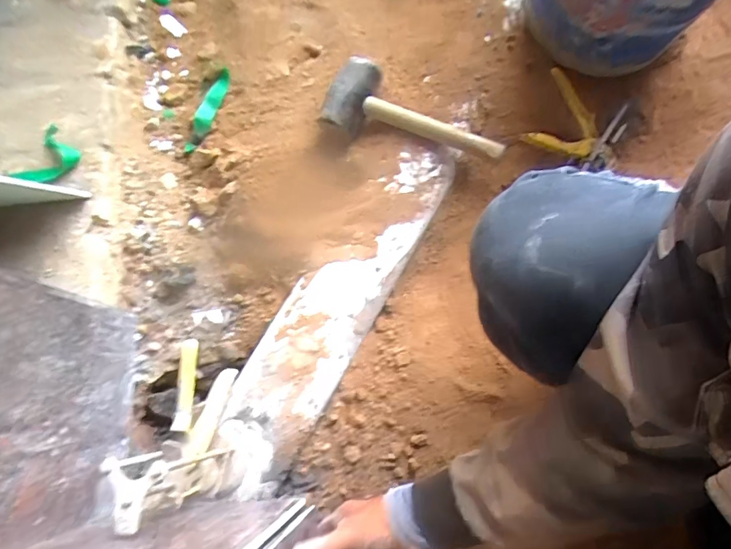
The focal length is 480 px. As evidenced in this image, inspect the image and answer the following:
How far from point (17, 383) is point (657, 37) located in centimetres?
89.9

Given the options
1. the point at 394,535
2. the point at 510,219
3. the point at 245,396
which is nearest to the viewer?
the point at 510,219

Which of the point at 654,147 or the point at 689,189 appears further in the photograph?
the point at 654,147

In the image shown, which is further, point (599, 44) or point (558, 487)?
point (599, 44)

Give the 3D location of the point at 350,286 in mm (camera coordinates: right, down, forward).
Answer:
(-21, 17, 670)

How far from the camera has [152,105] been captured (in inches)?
33.50

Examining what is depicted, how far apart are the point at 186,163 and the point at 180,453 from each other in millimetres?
495

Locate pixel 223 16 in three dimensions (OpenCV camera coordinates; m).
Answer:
(-0.256, -0.468, 0.881)

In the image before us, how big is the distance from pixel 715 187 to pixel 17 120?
3.104ft

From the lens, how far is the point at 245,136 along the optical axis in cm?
80.4

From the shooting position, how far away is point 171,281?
2.454 feet

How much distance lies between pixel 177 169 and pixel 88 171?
0.428 feet

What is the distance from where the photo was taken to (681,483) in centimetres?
30.7

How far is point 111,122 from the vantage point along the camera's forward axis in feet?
2.612

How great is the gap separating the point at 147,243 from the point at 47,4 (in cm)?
45.1

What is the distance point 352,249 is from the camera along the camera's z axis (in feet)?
2.244

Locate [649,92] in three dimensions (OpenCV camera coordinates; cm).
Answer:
(46.5, -29.8, 75.4)

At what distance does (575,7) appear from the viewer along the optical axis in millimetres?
668

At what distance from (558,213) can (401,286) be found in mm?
418

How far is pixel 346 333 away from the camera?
2.166 ft

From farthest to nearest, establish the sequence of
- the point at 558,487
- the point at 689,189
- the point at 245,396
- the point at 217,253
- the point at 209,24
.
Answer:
the point at 209,24 > the point at 217,253 > the point at 245,396 > the point at 558,487 > the point at 689,189

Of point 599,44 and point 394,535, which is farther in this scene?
point 599,44

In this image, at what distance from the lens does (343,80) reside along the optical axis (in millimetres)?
709
